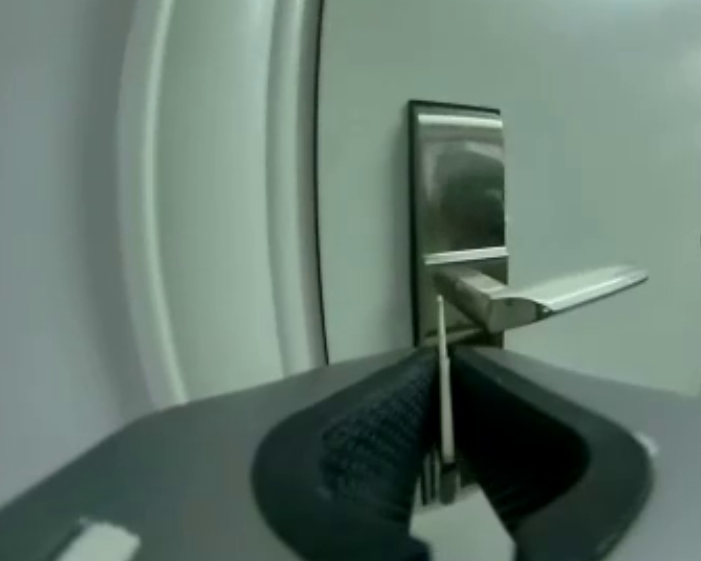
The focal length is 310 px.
**Question:** the depth at the steel lock plate at 459,189?
a: 37 centimetres
b: 9 centimetres
c: 18 centimetres
d: 75 centimetres
**Answer:** c: 18 centimetres

**Question:** Pixel 287,335 nearer to the lens than pixel 331,130?
a: Yes
b: No
**Answer:** b: No

**Question:** Report the depth value at pixel 201,390.
a: 19 centimetres
b: 37 centimetres
**Answer:** a: 19 centimetres

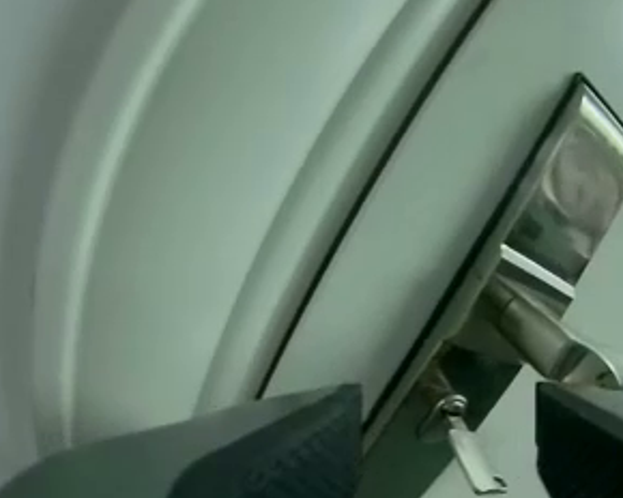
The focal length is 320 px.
**Question:** the depth at the lever handle at 583,357?
a: 8 centimetres
b: 14 centimetres
**Answer:** a: 8 centimetres

**Question:** Pixel 570,494 nearer to the lens than pixel 486,232?
a: Yes
b: No
**Answer:** a: Yes

**Question:** Report the depth value at the metal lock plate at 557,215.
a: 12 centimetres
b: 40 centimetres
c: 21 centimetres
d: 73 centimetres
**Answer:** a: 12 centimetres

